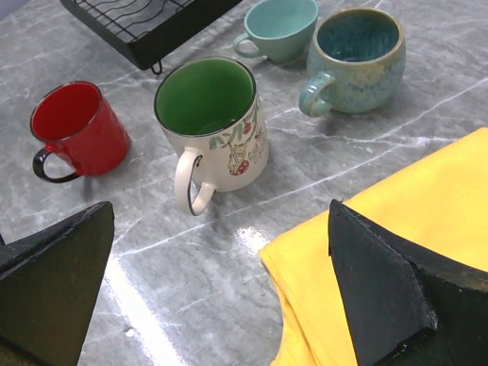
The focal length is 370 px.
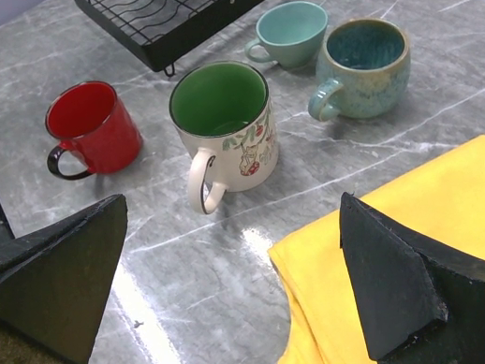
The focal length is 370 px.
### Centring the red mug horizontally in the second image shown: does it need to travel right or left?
right

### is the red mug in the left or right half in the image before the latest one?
left

